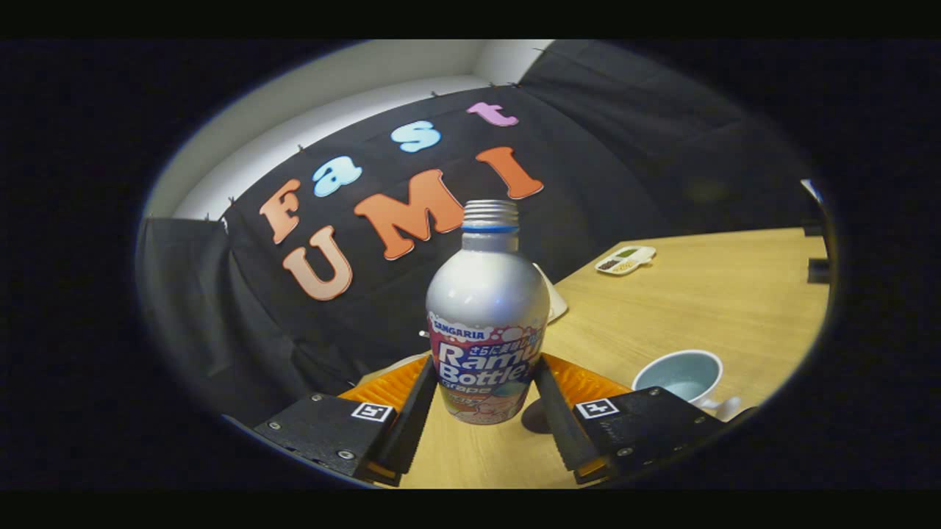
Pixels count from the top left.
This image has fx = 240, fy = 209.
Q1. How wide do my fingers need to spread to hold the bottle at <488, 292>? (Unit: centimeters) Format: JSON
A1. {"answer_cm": 5.8}

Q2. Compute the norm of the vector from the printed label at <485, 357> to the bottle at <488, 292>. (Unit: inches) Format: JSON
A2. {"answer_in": 1.4}

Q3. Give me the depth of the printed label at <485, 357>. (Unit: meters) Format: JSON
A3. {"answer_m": 0.107}

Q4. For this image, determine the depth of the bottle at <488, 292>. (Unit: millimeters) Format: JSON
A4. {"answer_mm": 101}

